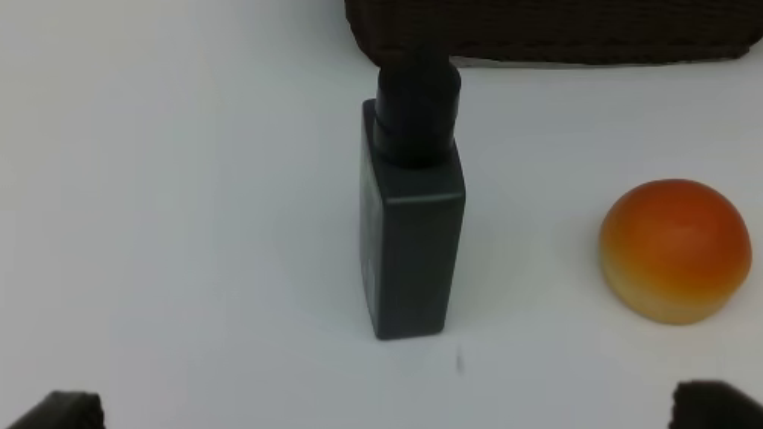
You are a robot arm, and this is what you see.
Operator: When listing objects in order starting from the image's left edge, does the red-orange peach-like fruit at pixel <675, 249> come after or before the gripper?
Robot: After.
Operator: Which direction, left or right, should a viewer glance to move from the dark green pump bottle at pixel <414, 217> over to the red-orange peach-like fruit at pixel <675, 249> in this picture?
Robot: Right.
